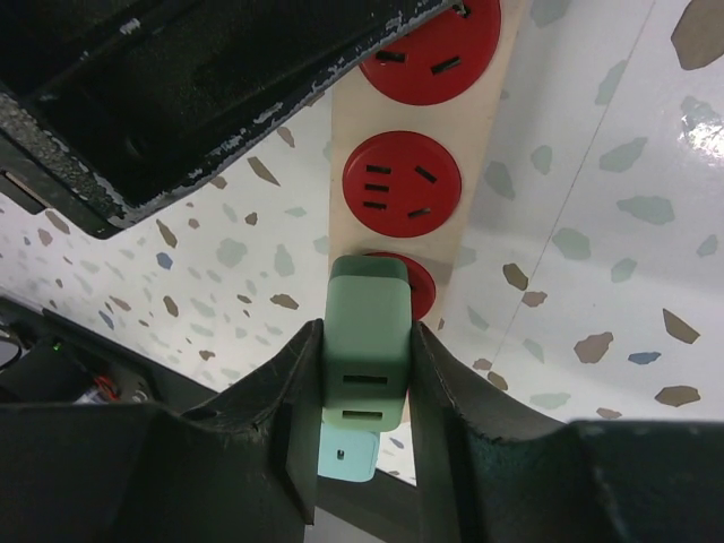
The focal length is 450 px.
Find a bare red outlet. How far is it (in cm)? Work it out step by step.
Pixel: (428, 67)
Opposite edges: (385, 93), (500, 23)
Span in pixels = sqrt((500 - 385)**2 + (93 - 23)**2) = 135 px
True span ~ 3.2 cm
Depth = focal length * true span / span in pixels = 450 * 3.2 / 135 = 10.7 cm
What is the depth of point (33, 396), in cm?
38.0
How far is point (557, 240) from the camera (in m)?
0.17
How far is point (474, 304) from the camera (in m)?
0.20
